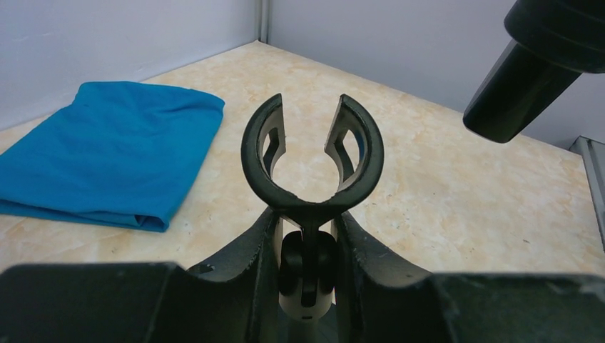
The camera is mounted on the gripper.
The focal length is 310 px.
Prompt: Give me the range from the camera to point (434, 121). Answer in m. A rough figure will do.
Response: around 0.56 meters

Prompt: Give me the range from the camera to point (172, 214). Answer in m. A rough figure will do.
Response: around 0.31 meters

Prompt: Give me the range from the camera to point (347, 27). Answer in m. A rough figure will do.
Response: around 0.68 meters

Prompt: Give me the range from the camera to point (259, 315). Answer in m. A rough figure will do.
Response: around 0.07 meters

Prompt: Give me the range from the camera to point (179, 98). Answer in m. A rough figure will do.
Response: around 0.44 meters

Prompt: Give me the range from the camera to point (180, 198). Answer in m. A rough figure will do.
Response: around 0.32 meters

